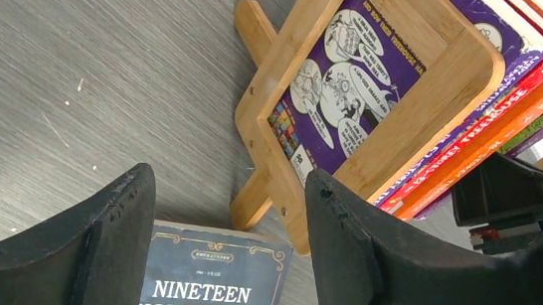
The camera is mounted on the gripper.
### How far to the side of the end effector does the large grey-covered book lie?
left by 0.014 m

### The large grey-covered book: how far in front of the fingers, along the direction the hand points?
0.056 m

